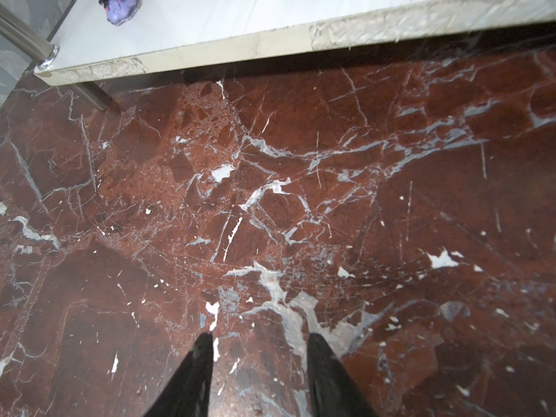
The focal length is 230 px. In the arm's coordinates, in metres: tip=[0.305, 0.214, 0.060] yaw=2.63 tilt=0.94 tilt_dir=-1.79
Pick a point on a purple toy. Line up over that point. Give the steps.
Purple toy: at (120, 15)
Spot straight below the gripper: (290, 338)
Offset right in the image: about -0.121 m
Offset up in the image: about 0.237 m
Image right, in the arm's axes = (cos(yaw), sin(yaw)) = (cos(2.63), sin(2.63)) = (-0.872, 0.490)
Image up, in the arm's axes = (-sin(yaw), cos(yaw)) = (-0.490, -0.872)
Move = offset right * image right + offset up * image up = -0.121 * (-0.872, 0.490) + 0.237 * (-0.490, -0.872) = (-0.011, -0.266) m
Target = tip + move = (0.305, 0.214) + (-0.011, -0.266) = (0.294, -0.052) m
Distance to move = sqrt((-0.011)^2 + (-0.266)^2) = 0.266 m
Lined up before moving (within 0.02 m)? 0.266 >= 0.02, so no
